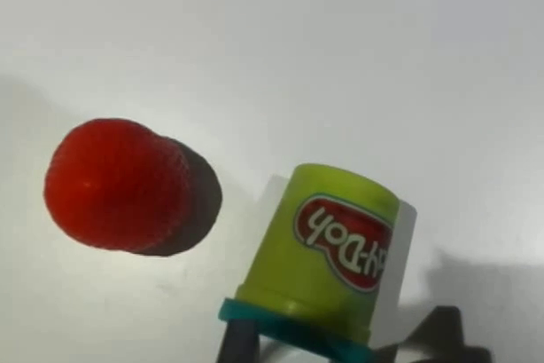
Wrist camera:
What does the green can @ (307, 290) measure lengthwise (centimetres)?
Best guess, 5.5 cm.
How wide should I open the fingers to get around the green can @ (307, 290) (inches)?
Probably around 1.5 in.
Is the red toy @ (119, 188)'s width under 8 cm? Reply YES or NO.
YES.
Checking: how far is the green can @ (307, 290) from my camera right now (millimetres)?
It's roughly 190 mm from the lens.
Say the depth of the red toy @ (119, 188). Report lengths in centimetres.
I'd estimate 19.2 cm.
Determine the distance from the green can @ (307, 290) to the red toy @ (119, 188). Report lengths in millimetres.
It comes to 63 mm.
